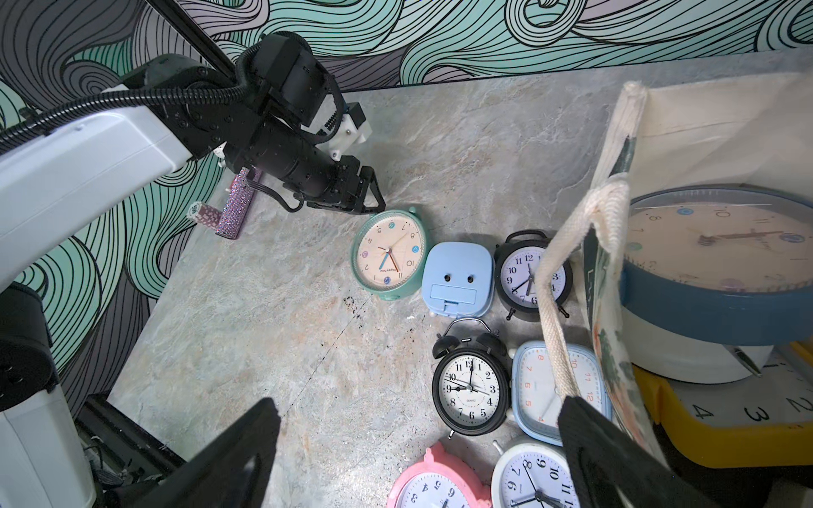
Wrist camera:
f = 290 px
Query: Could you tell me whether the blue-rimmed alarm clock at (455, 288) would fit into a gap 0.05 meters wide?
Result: No.
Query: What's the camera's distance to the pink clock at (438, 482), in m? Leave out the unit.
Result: 0.292
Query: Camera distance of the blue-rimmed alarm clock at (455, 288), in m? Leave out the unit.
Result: 0.358
